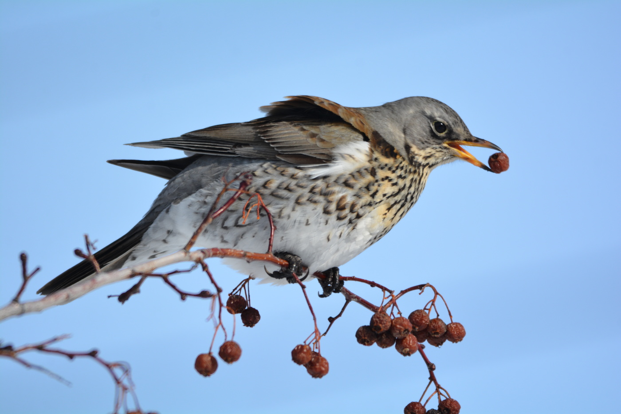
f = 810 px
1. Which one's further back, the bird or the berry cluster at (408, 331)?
bird
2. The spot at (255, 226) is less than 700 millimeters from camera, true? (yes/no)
Yes.
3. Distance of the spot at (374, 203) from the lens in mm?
407
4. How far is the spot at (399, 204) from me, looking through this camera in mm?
422
